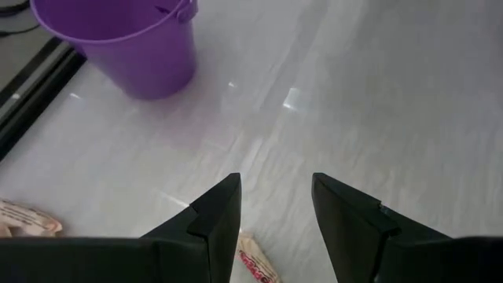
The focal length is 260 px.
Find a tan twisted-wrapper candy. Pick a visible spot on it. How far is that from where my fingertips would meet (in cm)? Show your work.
Where the fingertips would meet: pixel (277, 188), depth: about 11.0 cm
Tan twisted-wrapper candy: pixel (255, 264), depth: about 24.2 cm
Ahead = object depth - fingertip depth = 24.2 - 11.0 = 13.2 cm
Right of the fingertips: about -0.8 cm
Down from the fingertips: about 9.6 cm
Straight-line distance = sqrt(ahead^2 + right^2 + down^2) = sqrt(13.2^2 + (-0.8)^2 + 9.6^2) = 16.3 cm
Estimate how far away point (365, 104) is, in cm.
31.8
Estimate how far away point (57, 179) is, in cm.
28.5
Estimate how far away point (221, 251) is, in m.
0.07
